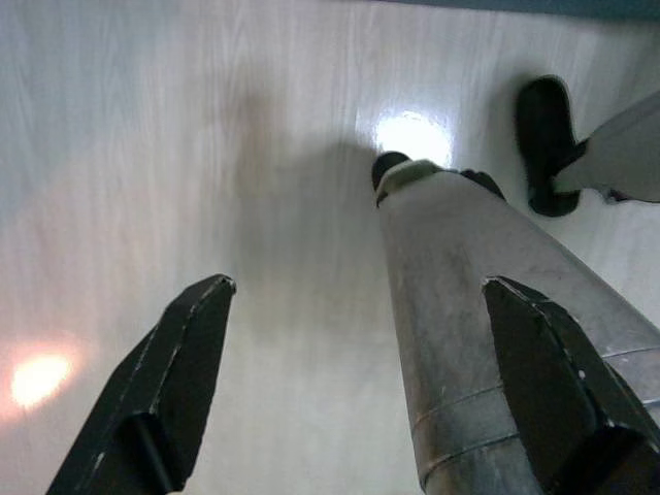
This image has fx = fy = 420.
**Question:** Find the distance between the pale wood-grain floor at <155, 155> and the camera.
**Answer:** ~57.7cm

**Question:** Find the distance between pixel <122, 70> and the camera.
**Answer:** ~54.7cm

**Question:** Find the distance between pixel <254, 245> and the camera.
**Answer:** ~61.3cm

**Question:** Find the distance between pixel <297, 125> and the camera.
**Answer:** ~56.6cm

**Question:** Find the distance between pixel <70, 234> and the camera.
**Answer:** ~60.9cm

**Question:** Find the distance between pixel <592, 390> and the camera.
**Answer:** ~7.0cm

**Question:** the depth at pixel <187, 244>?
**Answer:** ~61.2cm

